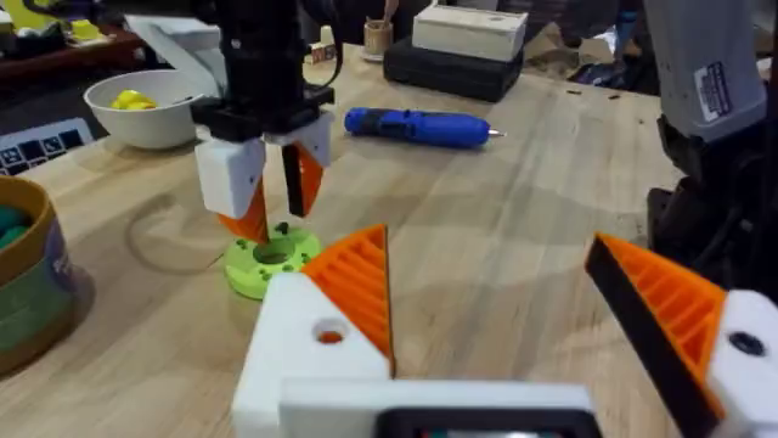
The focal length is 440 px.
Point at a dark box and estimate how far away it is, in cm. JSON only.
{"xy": [456, 67], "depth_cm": 78.1}
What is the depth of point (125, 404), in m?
0.304
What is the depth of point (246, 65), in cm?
30.8
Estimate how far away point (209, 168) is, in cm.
33.7
